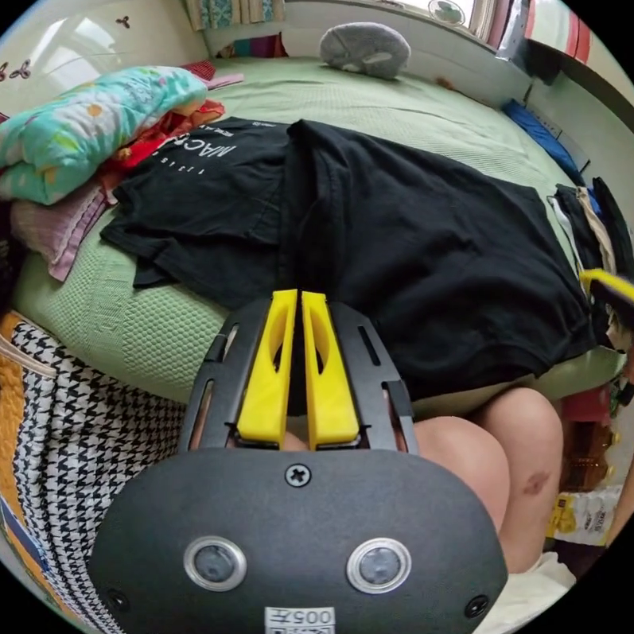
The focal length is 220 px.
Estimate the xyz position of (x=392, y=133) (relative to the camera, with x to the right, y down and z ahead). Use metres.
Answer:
(0.166, -0.379, 0.356)

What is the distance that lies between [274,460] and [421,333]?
0.215 m

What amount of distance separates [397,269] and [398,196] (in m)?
0.118

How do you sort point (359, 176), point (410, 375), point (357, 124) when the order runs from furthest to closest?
1. point (357, 124)
2. point (359, 176)
3. point (410, 375)

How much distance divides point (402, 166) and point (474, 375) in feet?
1.032

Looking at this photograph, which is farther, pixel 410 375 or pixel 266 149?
pixel 266 149

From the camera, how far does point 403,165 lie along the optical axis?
0.292m

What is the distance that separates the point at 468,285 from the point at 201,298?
0.316m

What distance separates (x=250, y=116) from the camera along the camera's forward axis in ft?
1.231

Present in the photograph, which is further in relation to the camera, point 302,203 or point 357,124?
point 357,124

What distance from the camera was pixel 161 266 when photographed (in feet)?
0.731

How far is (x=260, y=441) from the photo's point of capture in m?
0.062

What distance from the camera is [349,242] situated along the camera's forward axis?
9.49 inches

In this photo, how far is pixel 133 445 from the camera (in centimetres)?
29.7

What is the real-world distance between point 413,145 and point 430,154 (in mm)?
60

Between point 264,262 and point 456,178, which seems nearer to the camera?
point 264,262

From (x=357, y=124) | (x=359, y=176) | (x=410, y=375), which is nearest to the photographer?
(x=410, y=375)

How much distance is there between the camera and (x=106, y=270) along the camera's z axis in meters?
0.213

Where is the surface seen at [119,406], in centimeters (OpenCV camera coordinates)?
(-34.9, 16.6, 28.2)

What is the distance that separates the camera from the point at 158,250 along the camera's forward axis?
230 mm

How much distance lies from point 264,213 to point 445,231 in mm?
242

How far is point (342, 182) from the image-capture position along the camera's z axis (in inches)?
9.37

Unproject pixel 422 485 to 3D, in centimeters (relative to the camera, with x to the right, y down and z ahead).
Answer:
(2.9, 4.5, 4.6)
